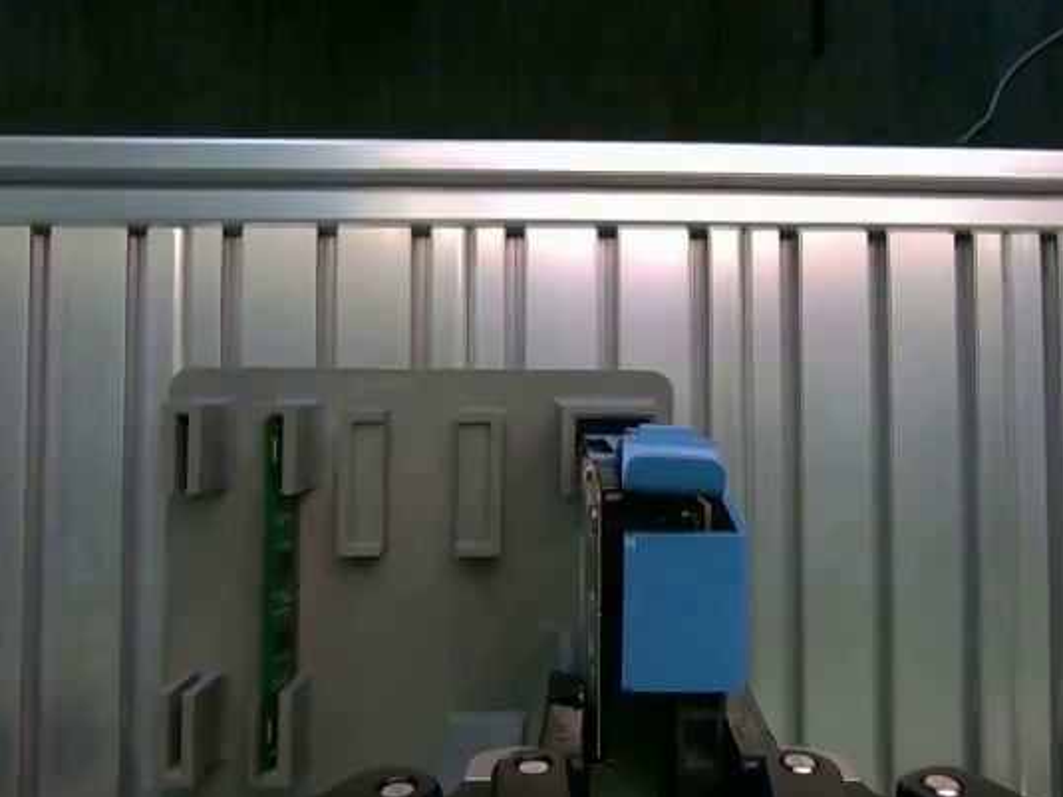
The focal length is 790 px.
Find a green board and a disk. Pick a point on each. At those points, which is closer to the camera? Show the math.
Green board: pixel (277, 581), depth ≈ 29.9 cm
Disk: pixel (672, 581), depth ≈ 11.7 cm
Compare the depths: 11.7 < 29.9
Closer: disk
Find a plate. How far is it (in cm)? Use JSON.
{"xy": [426, 640], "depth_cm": 31.8}
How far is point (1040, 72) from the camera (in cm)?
121.3
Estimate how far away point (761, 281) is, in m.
0.341
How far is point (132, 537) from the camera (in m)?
0.322
